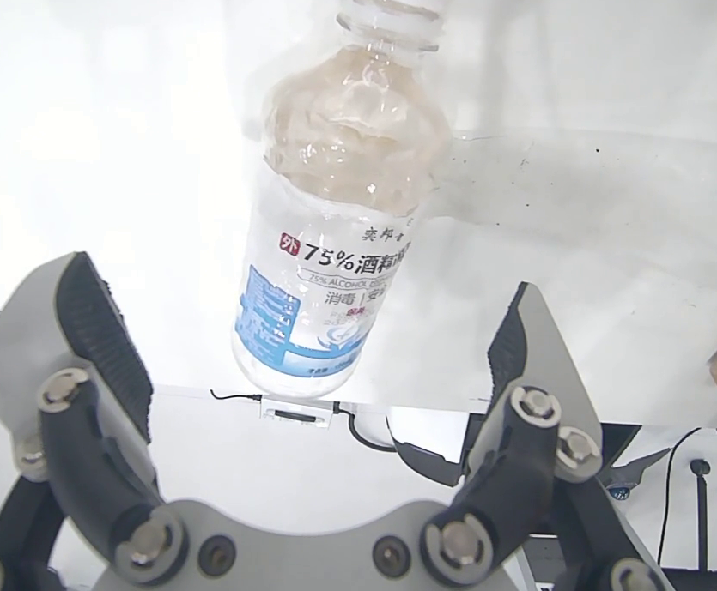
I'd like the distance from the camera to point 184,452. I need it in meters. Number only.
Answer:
1.754
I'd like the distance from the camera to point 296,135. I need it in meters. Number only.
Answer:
0.124
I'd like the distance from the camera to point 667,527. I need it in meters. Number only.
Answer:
1.923
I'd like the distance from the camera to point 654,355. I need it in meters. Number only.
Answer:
0.265
